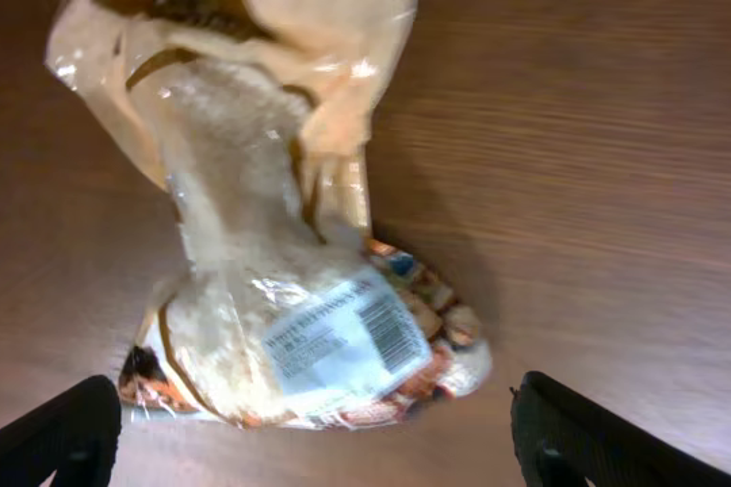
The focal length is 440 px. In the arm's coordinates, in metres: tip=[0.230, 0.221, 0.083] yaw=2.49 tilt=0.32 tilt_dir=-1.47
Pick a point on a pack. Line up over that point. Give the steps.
Pack: pixel (274, 272)
Spot straight below the gripper: (355, 321)
Offset right in the image ≈ -0.026 m
Offset up in the image ≈ 0.014 m
Image right, in the arm's axes = (cos(yaw), sin(yaw)) = (cos(2.49), sin(2.49)) = (-0.795, 0.606)
Image up, in the arm's axes = (-sin(yaw), cos(yaw)) = (-0.606, -0.795)
Move = offset right × image right + offset up × image up = -0.026 × (-0.795, 0.606) + 0.014 × (-0.606, -0.795) = (0.012, -0.027) m
New position = tip + move = (0.230, 0.221) + (0.012, -0.027) = (0.242, 0.194) m
Length of the move = √(0.012² + (-0.027)²) = 0.030 m
Lined up before moving (within 0.02 m)? 0.030 ≥ 0.02, so no
